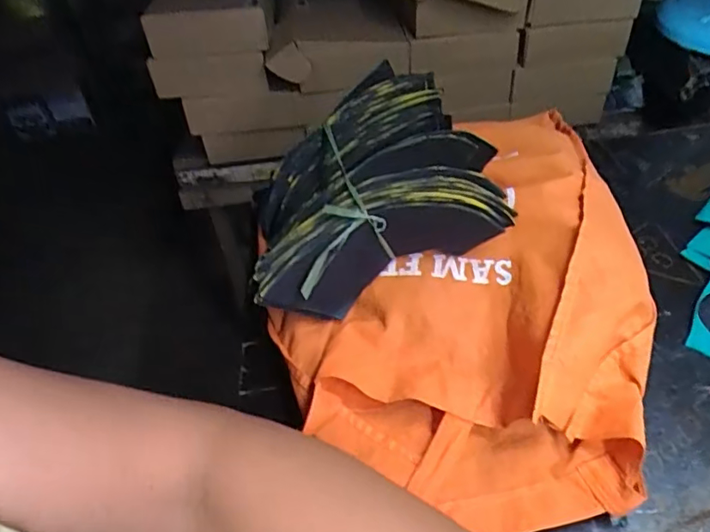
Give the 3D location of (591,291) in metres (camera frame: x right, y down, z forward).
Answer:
(0.169, 0.018, 0.382)

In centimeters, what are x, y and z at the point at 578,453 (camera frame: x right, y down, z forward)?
(15.7, 13.2, 37.7)

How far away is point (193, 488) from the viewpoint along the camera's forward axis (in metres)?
0.253

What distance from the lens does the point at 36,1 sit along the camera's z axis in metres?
1.763

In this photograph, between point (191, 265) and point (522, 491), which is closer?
point (522, 491)

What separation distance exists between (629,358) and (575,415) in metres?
0.061

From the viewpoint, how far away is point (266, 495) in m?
0.257

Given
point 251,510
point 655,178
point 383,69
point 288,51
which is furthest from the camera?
point 288,51

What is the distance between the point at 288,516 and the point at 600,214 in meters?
0.325

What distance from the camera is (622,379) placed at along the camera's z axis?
396 millimetres

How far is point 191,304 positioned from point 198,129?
453 millimetres

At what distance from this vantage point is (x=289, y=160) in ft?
1.755

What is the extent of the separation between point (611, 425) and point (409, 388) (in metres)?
0.141

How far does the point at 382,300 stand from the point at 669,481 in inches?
9.59

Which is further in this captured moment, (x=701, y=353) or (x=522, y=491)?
(x=701, y=353)

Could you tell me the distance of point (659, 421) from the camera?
39.8 centimetres

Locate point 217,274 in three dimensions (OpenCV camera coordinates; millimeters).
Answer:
(-315, 19, 1309)

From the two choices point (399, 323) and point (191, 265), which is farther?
point (191, 265)

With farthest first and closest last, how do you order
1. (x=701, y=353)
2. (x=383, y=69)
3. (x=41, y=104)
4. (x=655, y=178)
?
(x=41, y=104)
(x=655, y=178)
(x=383, y=69)
(x=701, y=353)

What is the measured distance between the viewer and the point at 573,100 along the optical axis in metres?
1.196

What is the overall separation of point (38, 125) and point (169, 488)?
208.6cm

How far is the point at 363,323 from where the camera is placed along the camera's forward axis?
0.442 metres

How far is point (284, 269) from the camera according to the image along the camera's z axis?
420mm
